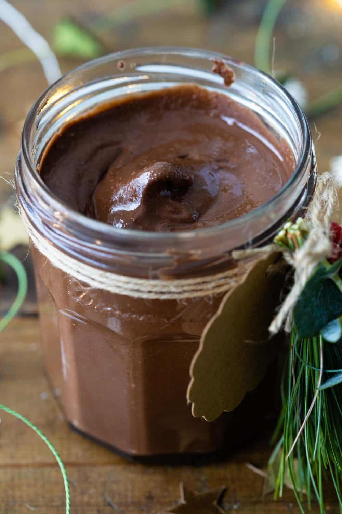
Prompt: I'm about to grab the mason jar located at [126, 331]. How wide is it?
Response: 75 millimetres

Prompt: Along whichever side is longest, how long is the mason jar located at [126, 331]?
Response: 113 millimetres

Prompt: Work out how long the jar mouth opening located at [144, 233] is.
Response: 74 millimetres

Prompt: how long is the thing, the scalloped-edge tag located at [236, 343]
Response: 47 millimetres

